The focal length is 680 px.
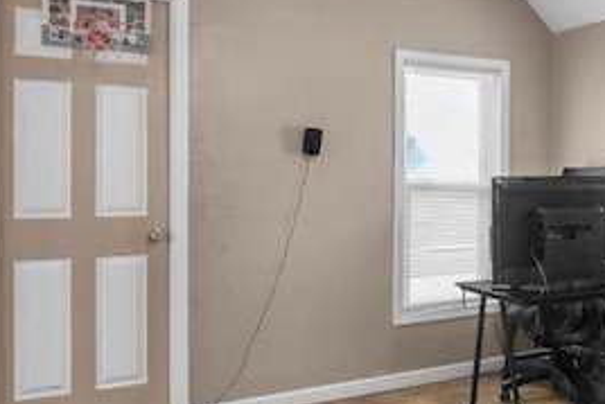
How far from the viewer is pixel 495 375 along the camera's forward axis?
13.9 ft

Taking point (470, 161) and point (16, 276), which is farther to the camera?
point (470, 161)

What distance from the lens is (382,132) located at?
401 cm

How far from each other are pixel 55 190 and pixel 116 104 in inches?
19.6

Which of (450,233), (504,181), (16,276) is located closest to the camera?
(504,181)

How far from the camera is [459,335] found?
168 inches

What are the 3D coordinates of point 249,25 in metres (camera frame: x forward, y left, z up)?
(3.69, 0.26, 0.94)

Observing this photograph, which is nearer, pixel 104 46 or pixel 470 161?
pixel 104 46

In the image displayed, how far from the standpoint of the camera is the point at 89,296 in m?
3.52

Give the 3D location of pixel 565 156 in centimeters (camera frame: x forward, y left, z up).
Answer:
(445, -180, 31)

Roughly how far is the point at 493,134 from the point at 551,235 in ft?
5.43

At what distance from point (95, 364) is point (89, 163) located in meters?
0.98

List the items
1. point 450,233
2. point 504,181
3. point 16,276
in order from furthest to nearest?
point 450,233
point 16,276
point 504,181

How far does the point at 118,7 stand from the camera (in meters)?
3.51

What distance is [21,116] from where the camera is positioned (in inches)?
133

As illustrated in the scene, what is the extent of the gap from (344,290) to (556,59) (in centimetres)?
218

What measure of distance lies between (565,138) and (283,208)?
2040mm

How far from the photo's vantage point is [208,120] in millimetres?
3638

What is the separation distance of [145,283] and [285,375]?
911mm

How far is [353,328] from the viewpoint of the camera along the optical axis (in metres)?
3.99

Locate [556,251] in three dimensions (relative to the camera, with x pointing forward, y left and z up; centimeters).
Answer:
(283, -110, -21)

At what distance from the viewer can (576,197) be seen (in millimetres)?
2914

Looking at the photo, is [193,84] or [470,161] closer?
[193,84]
